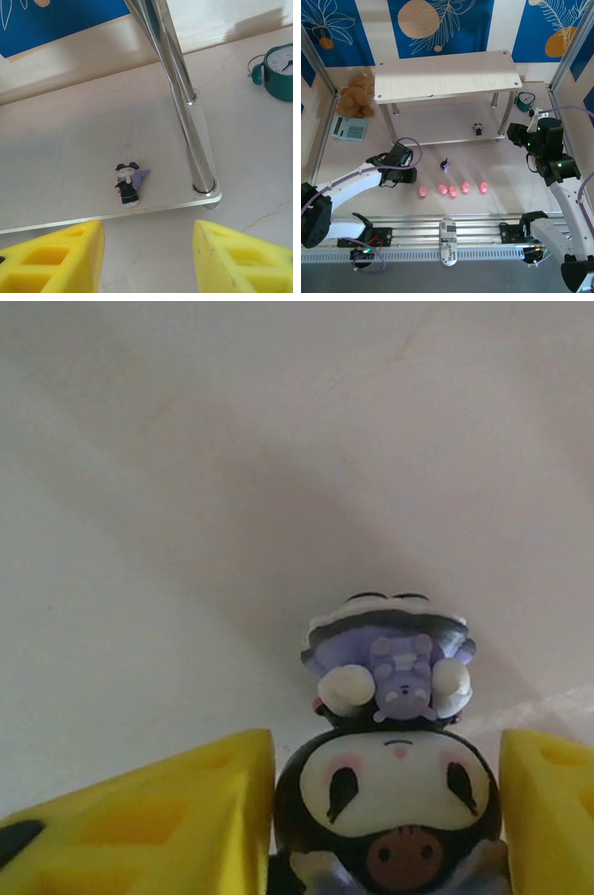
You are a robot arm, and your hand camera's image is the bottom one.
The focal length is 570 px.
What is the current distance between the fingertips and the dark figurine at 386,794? 13 millimetres
